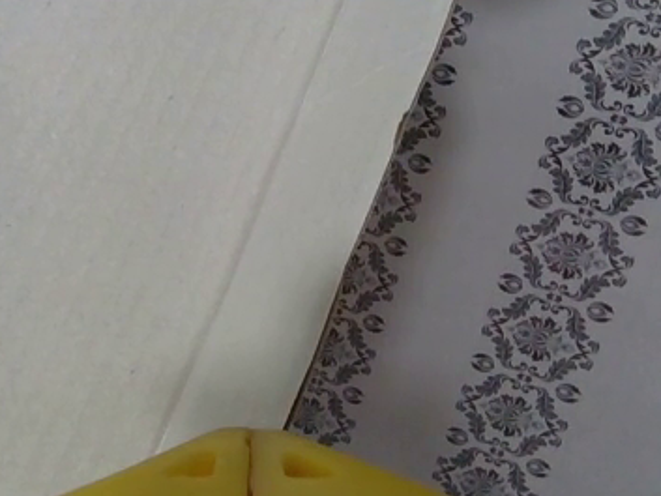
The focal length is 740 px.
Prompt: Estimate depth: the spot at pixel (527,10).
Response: About 443 mm.

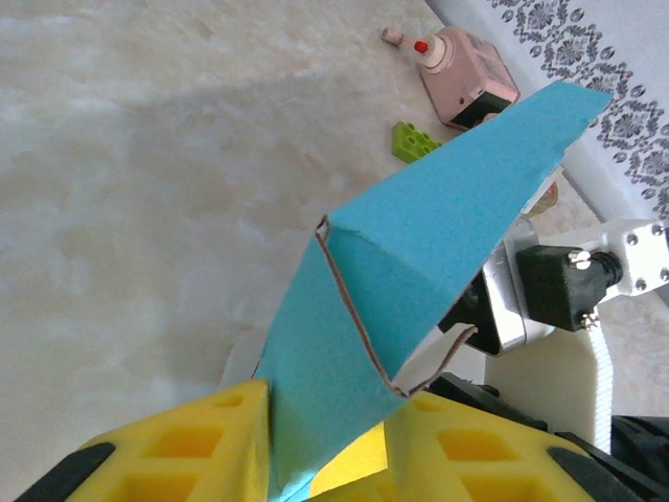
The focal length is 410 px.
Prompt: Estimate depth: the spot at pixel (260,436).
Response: About 78 mm.

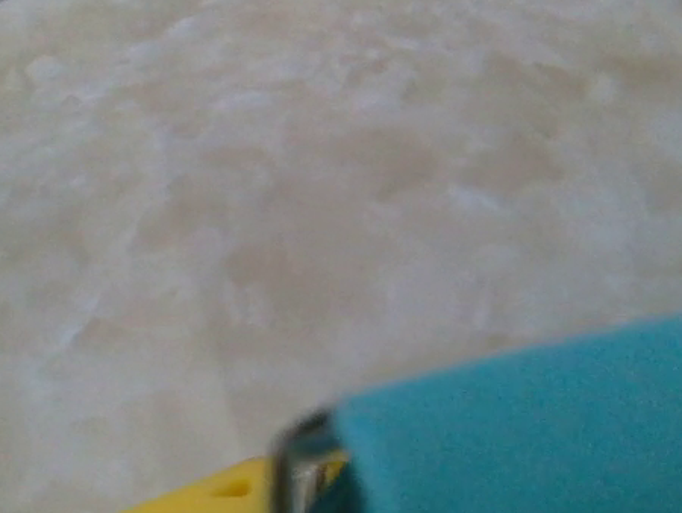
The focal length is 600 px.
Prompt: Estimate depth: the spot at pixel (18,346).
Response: About 167 mm.

